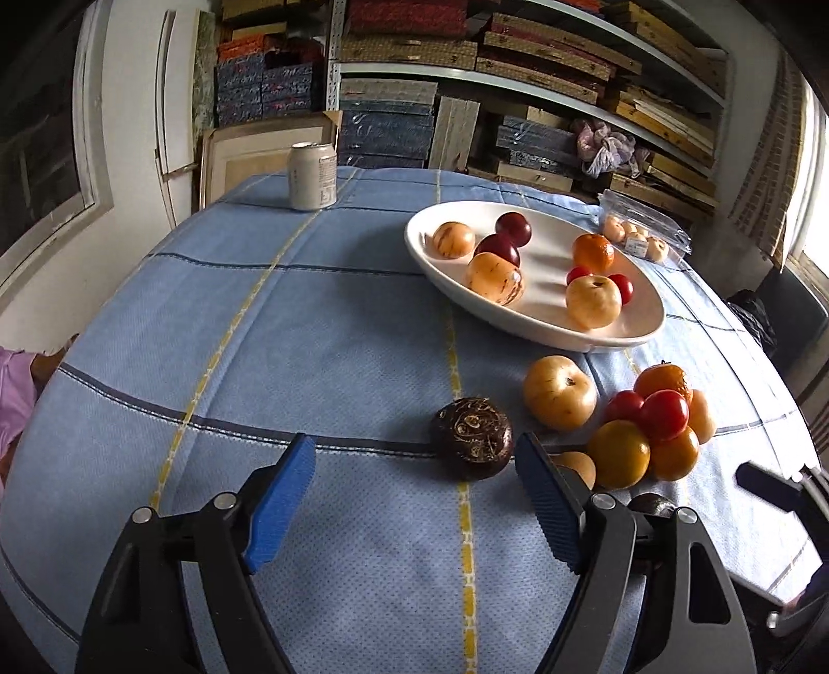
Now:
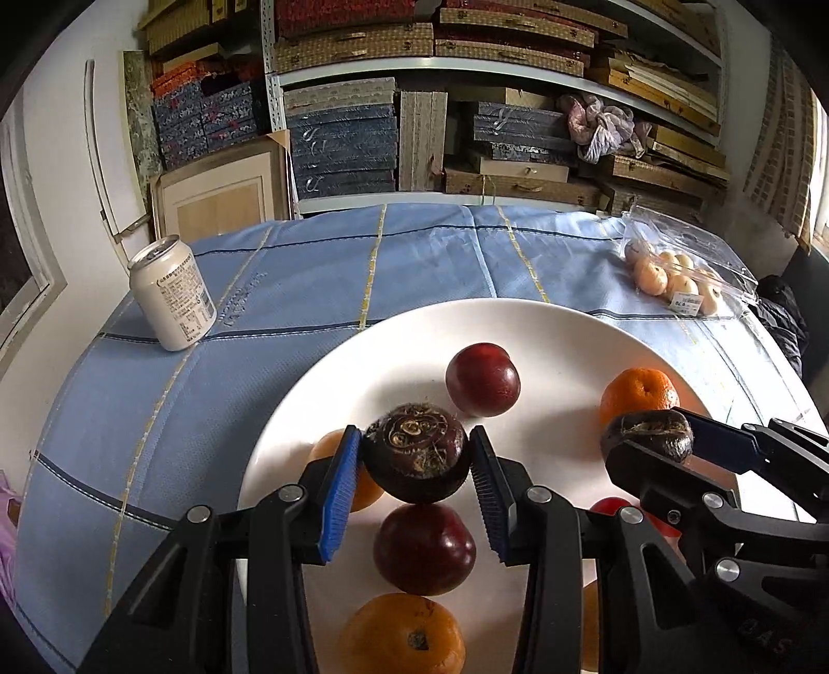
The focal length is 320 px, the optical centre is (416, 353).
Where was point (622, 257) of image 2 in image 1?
[597, 222]
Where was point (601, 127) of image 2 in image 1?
[604, 149]
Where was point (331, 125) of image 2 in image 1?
[378, 114]
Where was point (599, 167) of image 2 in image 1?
[599, 182]
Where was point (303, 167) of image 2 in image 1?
[347, 146]
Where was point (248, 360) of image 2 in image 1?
[369, 217]
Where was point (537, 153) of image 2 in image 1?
[547, 163]
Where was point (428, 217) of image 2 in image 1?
[469, 181]
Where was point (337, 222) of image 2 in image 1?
[406, 174]
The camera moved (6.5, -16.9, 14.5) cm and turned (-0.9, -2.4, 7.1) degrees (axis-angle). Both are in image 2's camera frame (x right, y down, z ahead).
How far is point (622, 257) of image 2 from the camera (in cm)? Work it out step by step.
Match in image 1: (597, 222)
Lens distortion: too large to triangulate
Depth by eye ≈ 32.8 cm
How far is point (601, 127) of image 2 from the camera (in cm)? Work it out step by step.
Match in image 1: (604, 149)
Lens distortion: too large to triangulate
Depth by eye ≈ 75.4 cm
